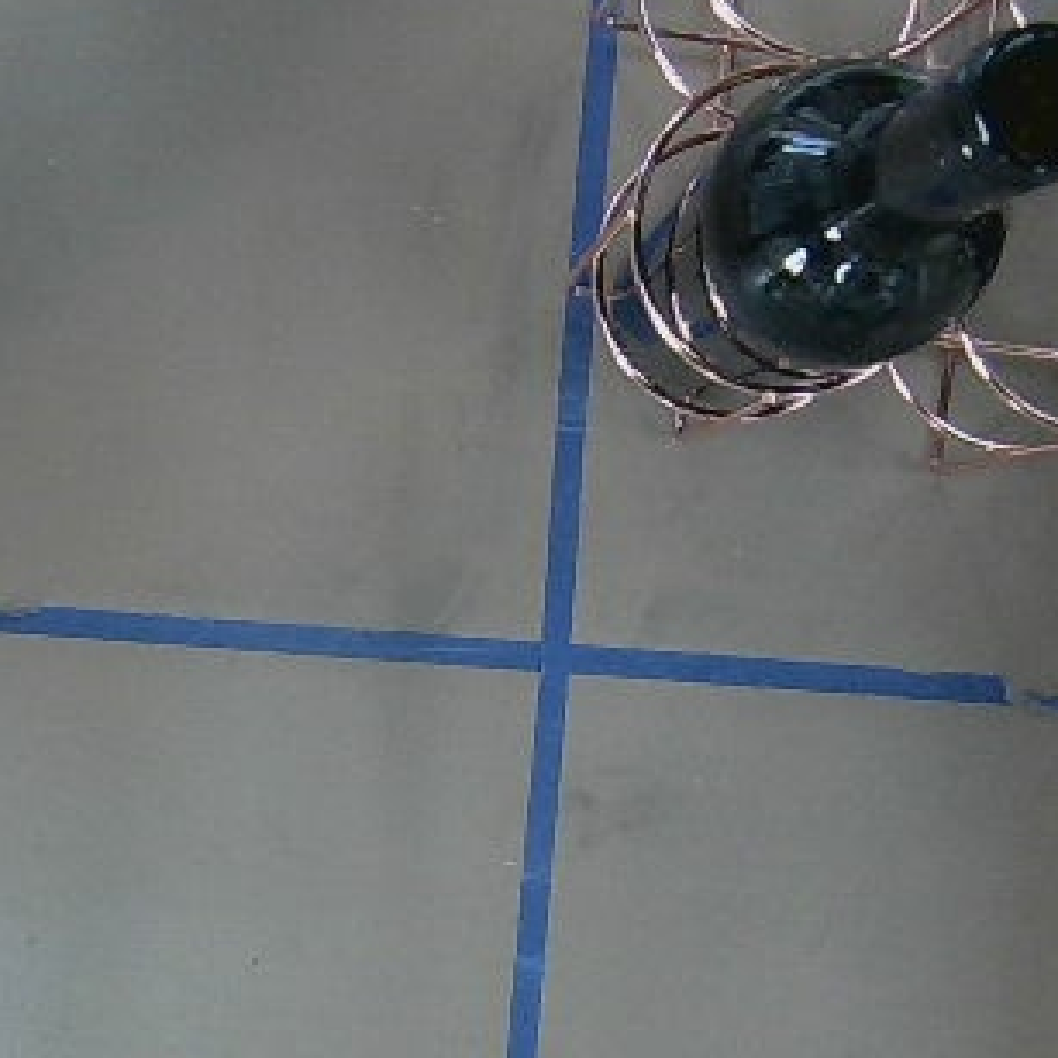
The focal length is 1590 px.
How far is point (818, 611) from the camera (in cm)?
53.4
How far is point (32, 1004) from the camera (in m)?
0.533
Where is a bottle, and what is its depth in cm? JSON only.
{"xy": [828, 239], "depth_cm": 35.4}
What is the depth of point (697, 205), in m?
0.397
